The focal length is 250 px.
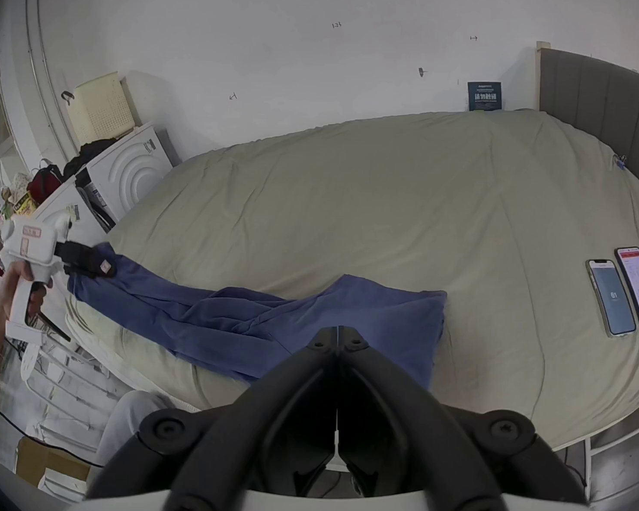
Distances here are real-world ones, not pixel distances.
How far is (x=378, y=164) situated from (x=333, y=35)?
75.5 cm

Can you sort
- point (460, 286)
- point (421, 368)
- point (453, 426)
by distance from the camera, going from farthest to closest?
point (460, 286)
point (421, 368)
point (453, 426)

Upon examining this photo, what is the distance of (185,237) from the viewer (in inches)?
24.75

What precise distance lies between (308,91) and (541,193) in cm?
108.2

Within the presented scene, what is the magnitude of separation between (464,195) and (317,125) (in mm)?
943

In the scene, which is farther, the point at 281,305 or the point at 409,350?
the point at 281,305

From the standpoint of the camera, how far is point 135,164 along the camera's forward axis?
1.123m

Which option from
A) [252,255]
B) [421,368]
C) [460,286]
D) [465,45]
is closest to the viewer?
[421,368]

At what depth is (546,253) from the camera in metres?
0.290

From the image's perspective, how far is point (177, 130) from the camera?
1329mm

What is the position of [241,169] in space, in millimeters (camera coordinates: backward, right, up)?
(-880, -305, 326)

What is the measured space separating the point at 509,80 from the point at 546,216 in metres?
0.942

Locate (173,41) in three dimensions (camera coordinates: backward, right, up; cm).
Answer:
(-87.2, -88.9, 118.3)

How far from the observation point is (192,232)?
2.079 feet

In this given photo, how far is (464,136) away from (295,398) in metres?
0.822

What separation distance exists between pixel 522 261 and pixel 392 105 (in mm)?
991

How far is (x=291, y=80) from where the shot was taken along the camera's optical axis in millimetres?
989

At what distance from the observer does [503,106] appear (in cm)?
80.4

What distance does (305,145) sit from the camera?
88.6 centimetres

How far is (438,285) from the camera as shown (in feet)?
1.085

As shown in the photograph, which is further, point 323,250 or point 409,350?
point 323,250

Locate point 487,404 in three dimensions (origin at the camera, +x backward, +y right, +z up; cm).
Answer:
(-20.5, 18.5, -17.9)

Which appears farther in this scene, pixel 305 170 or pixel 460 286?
pixel 305 170
